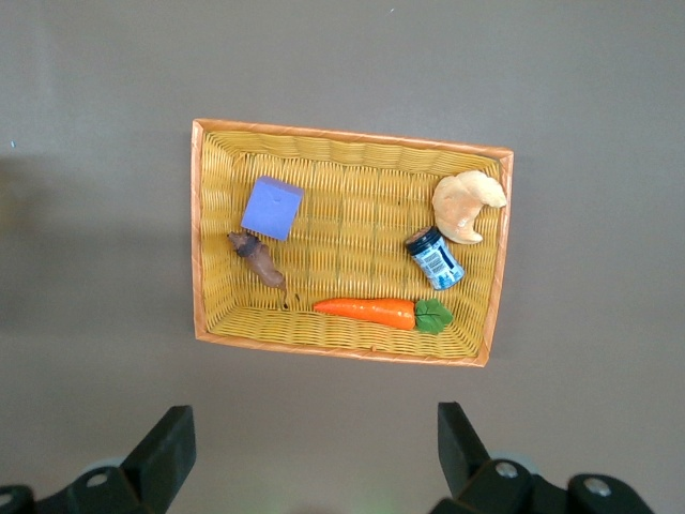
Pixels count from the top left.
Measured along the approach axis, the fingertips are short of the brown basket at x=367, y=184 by 41.8 cm.
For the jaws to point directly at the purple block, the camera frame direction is up.
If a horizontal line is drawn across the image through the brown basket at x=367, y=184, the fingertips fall below it.
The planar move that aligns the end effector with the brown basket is 4.6 cm to the right and 11.3 cm up.
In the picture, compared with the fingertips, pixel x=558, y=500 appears lower.
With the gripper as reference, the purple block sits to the left.
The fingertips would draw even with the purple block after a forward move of 35.2 cm.
